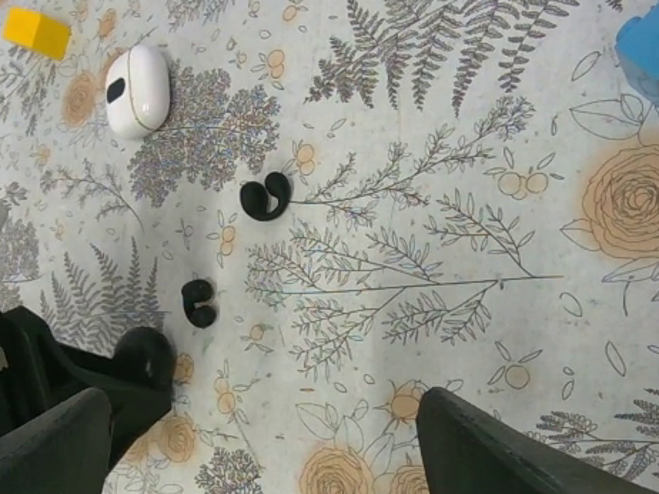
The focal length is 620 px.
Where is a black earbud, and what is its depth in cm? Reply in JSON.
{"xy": [196, 291], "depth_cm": 33.5}
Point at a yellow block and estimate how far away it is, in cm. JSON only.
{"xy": [36, 33], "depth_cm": 43.6}
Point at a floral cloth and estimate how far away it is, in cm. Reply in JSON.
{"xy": [561, 263], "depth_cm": 23.2}
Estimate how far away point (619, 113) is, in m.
0.224
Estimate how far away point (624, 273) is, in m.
0.219
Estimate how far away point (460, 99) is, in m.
0.262
